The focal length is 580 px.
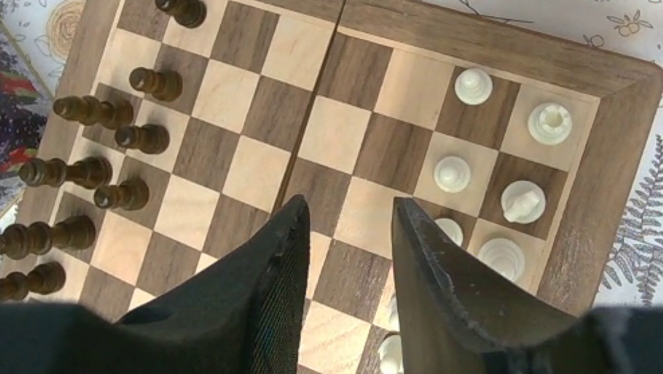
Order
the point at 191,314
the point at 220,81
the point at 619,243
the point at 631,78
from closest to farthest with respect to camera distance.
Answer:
the point at 191,314 < the point at 631,78 < the point at 619,243 < the point at 220,81

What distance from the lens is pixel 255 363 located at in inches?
2.87

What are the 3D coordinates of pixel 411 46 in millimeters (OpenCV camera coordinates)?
(36, -64, 258)

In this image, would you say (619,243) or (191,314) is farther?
(619,243)

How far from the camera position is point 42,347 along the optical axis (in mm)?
33

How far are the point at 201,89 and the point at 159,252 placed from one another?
0.279ft

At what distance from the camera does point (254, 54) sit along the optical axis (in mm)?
281

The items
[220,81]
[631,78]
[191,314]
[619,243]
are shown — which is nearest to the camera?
[191,314]

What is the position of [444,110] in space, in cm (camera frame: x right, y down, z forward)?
(5.0, -3.4, 25.4)

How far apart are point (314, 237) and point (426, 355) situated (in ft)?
0.63

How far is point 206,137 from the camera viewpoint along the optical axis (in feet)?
0.95

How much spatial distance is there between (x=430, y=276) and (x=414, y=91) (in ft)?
0.58

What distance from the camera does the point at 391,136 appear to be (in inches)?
10.31

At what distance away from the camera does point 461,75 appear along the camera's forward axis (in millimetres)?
248

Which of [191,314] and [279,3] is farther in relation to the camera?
[279,3]

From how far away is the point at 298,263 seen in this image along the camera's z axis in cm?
12.0

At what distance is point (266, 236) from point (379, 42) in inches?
6.79

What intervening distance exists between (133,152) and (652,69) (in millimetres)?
247

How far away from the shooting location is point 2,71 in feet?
1.06

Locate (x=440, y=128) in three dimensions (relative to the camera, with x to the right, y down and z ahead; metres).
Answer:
(0.049, -0.026, 0.255)

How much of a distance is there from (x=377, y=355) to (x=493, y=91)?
0.13 m

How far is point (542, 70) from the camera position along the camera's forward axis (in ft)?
0.79

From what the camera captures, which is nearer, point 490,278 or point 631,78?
point 490,278
